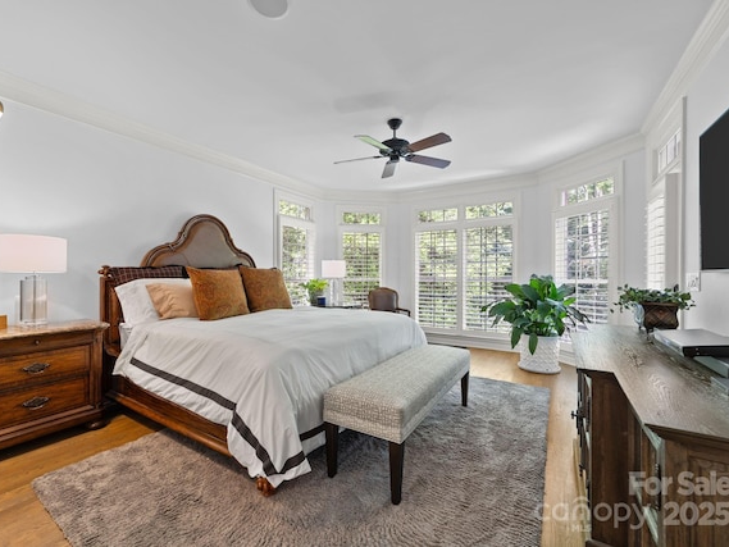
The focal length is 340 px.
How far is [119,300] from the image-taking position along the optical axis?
9.68 feet

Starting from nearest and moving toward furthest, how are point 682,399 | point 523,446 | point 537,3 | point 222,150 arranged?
1. point 682,399
2. point 537,3
3. point 523,446
4. point 222,150

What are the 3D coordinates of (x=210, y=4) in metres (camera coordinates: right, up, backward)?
(-0.85, 1.48, -1.82)

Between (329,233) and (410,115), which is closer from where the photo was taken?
(410,115)

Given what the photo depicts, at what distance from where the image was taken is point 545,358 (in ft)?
13.7

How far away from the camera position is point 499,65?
2.46 m

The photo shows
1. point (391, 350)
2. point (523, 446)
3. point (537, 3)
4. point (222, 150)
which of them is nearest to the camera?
point (537, 3)

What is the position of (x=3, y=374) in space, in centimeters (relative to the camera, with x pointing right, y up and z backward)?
(-235, -66, -210)

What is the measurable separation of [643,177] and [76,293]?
565cm

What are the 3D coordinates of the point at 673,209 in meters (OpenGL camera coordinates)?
(2.45, 0.51, -2.80)

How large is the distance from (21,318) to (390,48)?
129 inches

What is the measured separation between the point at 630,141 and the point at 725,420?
3.86 m

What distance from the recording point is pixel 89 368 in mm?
2528

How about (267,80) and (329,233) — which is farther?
(329,233)

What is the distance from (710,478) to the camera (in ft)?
2.80

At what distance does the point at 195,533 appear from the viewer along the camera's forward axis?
1558 millimetres

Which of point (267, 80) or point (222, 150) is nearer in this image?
point (267, 80)

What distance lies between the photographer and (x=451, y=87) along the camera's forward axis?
2719 mm

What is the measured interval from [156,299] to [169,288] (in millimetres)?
134

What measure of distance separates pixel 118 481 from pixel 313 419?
1179 millimetres

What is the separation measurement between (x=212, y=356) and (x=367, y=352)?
1.09 meters

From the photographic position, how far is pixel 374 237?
6204 millimetres

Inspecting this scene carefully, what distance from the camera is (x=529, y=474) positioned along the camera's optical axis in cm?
209
